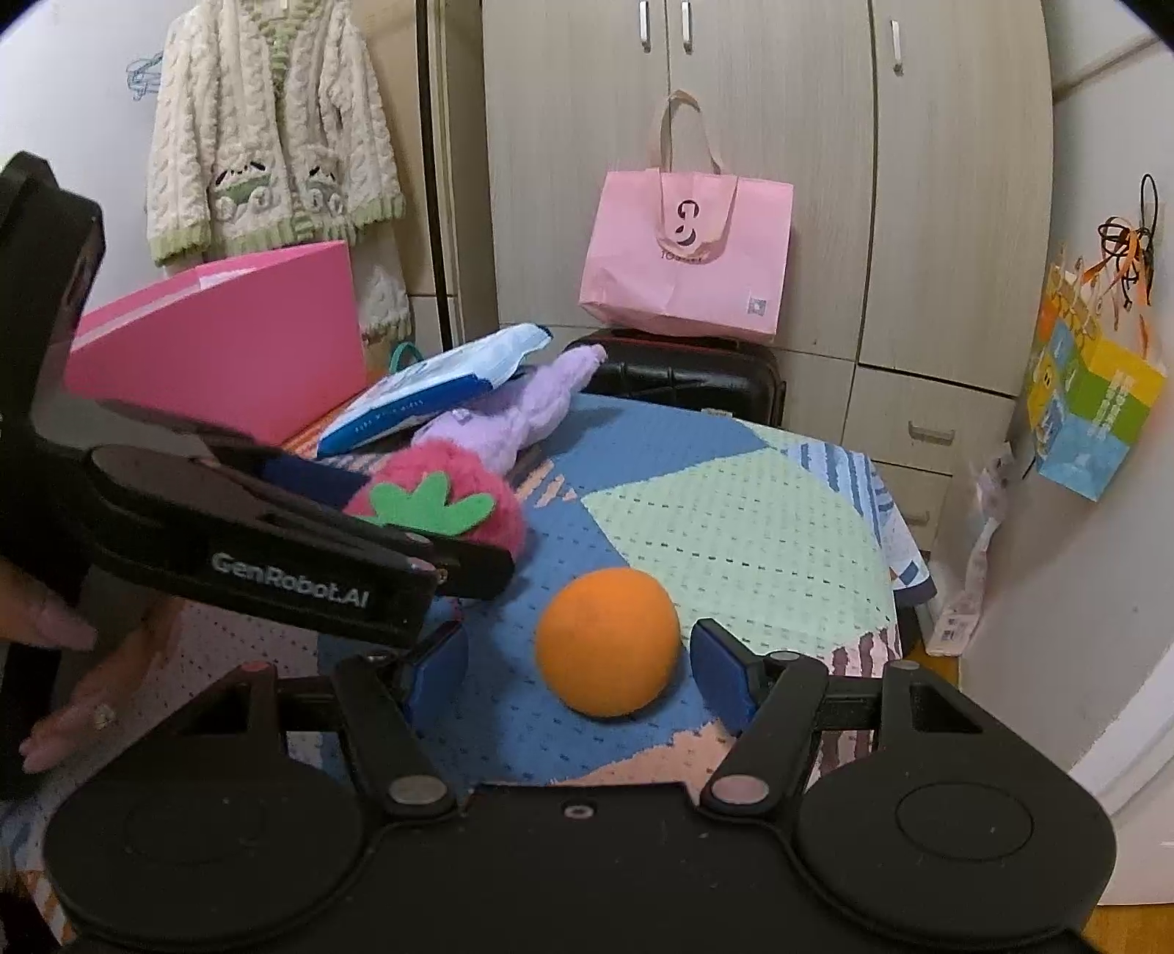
Query: If the pink tote bag @ 687,253 had to go to where the soft orange ball @ 609,630 is, what would the move be in the camera's left/right, up/down and forward/back directions? In cm, please. Use signs: + is right and down and forward.
Result: (-15.9, 42.2, -62.2)
Query: Is the soft orange ball @ 609,630 too wide to fit in the gripper, which opens to 1.8 centimetres? (Y/N)
Result: Y
